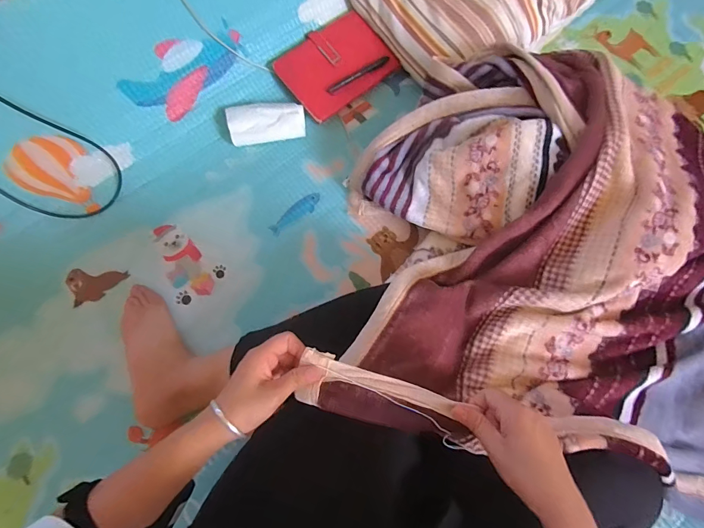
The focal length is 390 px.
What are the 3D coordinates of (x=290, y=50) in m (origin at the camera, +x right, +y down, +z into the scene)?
(-0.116, -0.411, 0.754)

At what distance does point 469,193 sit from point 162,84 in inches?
22.09

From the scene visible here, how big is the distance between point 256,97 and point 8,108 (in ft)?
1.23

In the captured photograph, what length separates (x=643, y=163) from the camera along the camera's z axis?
1.714 ft

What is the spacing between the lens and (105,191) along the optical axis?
720 millimetres

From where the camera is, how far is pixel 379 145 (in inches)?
25.55

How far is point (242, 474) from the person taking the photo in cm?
45.9

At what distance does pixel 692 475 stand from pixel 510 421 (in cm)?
38.4

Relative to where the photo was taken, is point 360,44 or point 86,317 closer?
point 86,317

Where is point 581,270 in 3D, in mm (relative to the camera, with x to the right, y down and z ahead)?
(318, 9, 522)

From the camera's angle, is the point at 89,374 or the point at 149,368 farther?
the point at 89,374

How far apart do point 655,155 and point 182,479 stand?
2.349 feet

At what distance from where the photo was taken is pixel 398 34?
732mm

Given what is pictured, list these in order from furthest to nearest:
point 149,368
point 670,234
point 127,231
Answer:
point 127,231
point 149,368
point 670,234

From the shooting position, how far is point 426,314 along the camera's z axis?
0.51m

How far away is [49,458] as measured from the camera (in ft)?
2.01

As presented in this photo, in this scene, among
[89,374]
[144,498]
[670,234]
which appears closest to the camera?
[144,498]

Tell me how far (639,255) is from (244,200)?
0.63 m

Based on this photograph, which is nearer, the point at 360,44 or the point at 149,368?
the point at 149,368

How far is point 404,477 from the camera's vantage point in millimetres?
445

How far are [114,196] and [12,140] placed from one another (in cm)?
15.5

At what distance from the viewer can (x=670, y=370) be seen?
0.50m

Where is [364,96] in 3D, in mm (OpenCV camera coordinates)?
(27, -328, 760)
